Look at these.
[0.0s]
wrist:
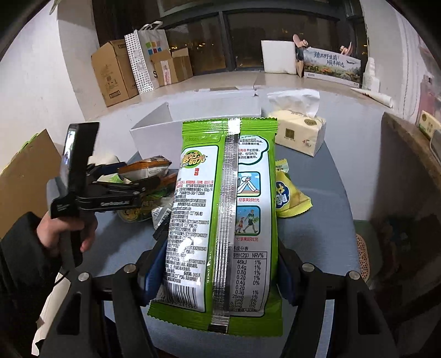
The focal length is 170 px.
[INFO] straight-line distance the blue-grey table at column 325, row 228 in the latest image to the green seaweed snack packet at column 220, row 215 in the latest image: 220 mm
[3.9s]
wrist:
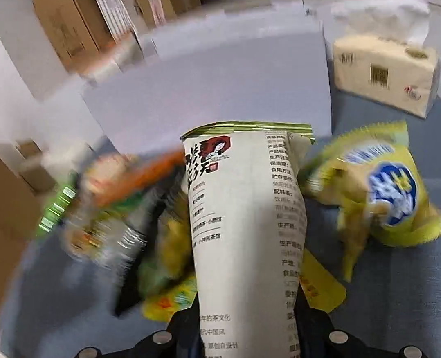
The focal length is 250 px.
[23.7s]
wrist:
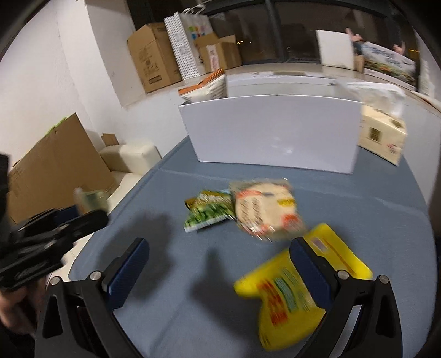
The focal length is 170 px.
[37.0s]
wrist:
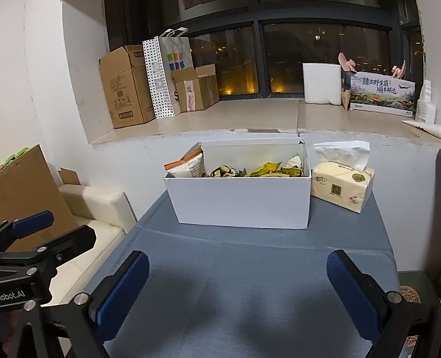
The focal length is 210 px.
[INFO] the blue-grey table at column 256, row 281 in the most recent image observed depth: 315 mm
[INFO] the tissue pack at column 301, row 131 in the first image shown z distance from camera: 329 mm
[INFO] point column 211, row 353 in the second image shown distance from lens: 67 mm
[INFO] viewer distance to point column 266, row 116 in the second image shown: 249 mm
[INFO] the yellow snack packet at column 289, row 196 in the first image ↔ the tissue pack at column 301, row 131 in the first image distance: 200 mm
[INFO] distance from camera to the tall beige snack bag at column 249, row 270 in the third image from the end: 81 mm
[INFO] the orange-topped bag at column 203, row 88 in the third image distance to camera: 232 mm
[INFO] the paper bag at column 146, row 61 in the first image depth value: 644 mm
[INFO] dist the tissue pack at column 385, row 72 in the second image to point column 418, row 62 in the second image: 46 mm
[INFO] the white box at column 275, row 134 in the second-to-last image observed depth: 226 mm
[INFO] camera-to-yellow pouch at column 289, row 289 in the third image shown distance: 114 mm
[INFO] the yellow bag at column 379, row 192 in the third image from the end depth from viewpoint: 113 mm
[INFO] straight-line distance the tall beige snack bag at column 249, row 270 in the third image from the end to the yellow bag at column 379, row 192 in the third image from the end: 85 mm
